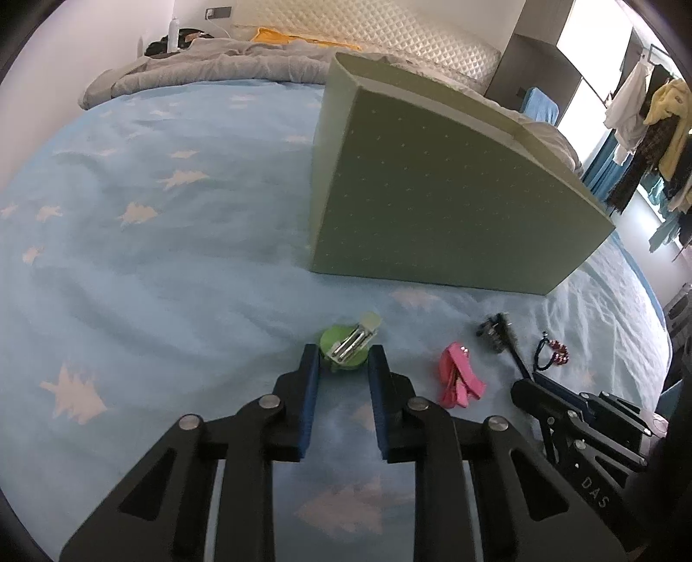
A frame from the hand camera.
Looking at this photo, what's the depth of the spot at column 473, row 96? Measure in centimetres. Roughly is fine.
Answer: About 77 cm.
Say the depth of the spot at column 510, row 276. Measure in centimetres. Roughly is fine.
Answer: It's roughly 17 cm from the lens.
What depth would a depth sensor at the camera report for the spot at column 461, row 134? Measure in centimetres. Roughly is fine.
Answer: Looks like 9 cm.
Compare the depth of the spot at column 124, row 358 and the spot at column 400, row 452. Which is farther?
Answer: The farther one is the spot at column 124, row 358.
